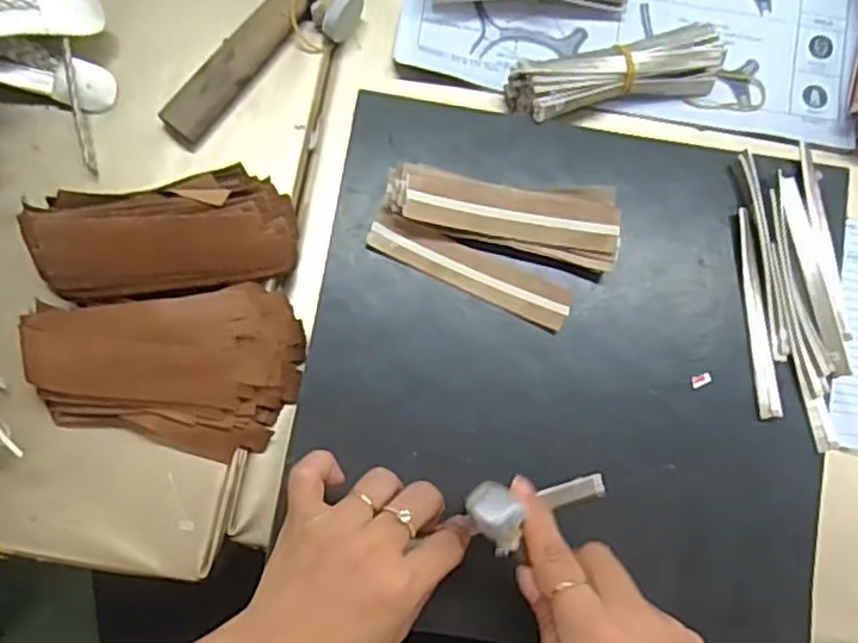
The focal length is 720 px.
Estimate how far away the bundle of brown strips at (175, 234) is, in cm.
39.8
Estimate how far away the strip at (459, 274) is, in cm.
41.5
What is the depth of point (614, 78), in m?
0.419
